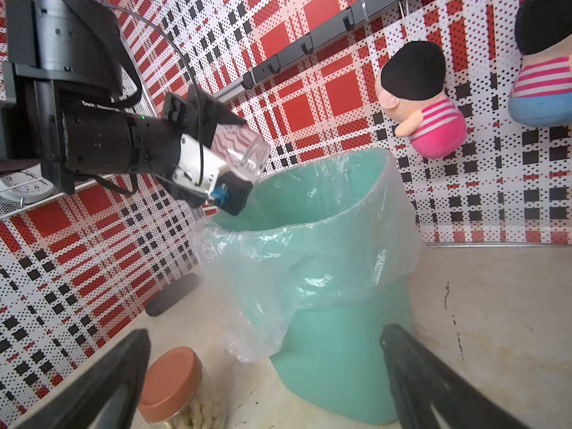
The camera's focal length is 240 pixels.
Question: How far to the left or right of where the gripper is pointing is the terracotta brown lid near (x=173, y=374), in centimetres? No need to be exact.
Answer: Probably 12 centimetres to the left.

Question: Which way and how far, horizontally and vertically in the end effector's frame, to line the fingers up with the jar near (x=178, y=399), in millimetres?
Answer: The alignment correction needed for the jar near (x=178, y=399) in the tool frame is 103 millimetres to the left and 230 millimetres down.

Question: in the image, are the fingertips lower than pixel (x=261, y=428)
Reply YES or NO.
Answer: NO.

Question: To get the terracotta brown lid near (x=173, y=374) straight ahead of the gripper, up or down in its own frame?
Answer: It's down.

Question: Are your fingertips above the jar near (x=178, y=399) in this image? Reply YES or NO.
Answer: YES.

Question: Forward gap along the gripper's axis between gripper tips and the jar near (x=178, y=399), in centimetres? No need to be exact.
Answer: Roughly 10 centimetres ahead of the tips.

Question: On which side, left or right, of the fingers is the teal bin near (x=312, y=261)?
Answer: From what I can see, right.

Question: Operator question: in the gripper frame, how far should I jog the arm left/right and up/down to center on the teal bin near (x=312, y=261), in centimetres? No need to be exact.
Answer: Shift 4 centimetres to the right and 4 centimetres down.

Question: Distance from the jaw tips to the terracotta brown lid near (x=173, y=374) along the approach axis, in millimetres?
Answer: Roughly 126 millimetres ahead of the tips.

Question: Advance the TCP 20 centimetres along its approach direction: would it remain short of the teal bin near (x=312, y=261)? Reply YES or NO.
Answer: NO

